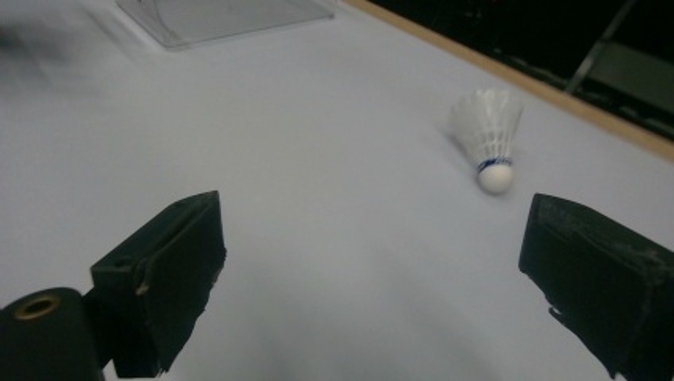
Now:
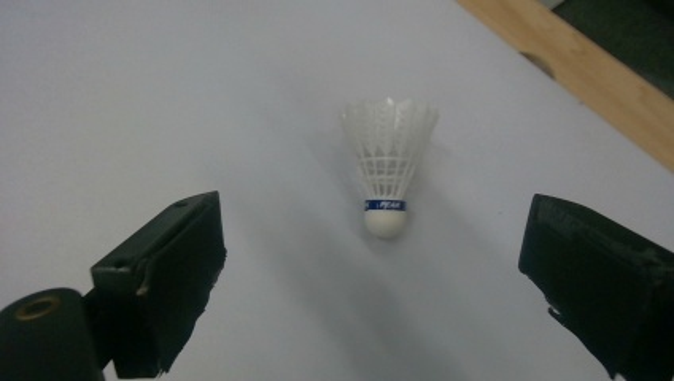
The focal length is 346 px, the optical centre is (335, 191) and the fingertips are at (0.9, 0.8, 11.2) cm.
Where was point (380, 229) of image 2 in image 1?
[494, 185]
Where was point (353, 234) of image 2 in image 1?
[470, 193]
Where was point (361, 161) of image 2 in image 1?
[473, 135]
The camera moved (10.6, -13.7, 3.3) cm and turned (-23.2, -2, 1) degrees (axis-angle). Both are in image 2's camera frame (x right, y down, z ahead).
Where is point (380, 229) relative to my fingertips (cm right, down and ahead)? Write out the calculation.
Same point in image 1: (494, 185)
Lens distortion: small
Without the rotation = (494, 185) rotated by (23.2, 2, -1) degrees = (524, 31)
Shift in y = 31 - 229 = -198 px
Pixels from centre = 31 - 191 = -160 px
Depth = (focal length × move down - pixels from centre × move ahead) / shift = (346 × (-13.7) - (-160) × 3.3) / (-198) = (-4740.2 - (-528)) / (-198) = -4212.2 / (-198) = 21.3 cm
Right of the camera = (x - centre x) × depth / focal length = (380 - 335) × 21.3 / 346 = 2.8 cm
Down from the camera = (y - centre y) × depth / focal length = (229 - 191) × 21.3 / 346 = 2.3 cm
From the fingertips = (right, down, depth) - fingertips = (2.8, 2.3, 21.3) - (0.9, 0.8, 11.2) = (1.9, 1.5, 10.1) cm
If I closed now, would that point be between the fingertips? no
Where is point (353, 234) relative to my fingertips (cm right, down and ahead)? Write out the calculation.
Same point in image 1: (470, 193)
Lens distortion: small
Without the rotation = (470, 193) rotated by (23.2, 2, -1) degrees = (496, 41)
Shift in y = 41 - 234 = -193 px
Pixels from centre = 41 - 191 = -150 px
Depth = (focal length × move down - pixels from centre × move ahead) / shift = (346 × (-13.7) - (-150) × 3.3) / (-193) = (-4740.2 - (-495)) / (-193) = -4245.2 / (-193) = 22.0 cm
Right of the camera = (x - centre x) × depth / focal length = (353 - 335) × 22.0 / 346 = 1.1 cm
Down from the camera = (y - centre y) × depth / focal length = (234 - 191) × 22.0 / 346 = 2.7 cm
From the fingertips = (right, down, depth) - fingertips = (1.1, 2.7, 22.0) - (0.9, 0.8, 11.2) = (0.2, 1.9, 10.8) cm
If I closed now, would that point be between the fingertips? no
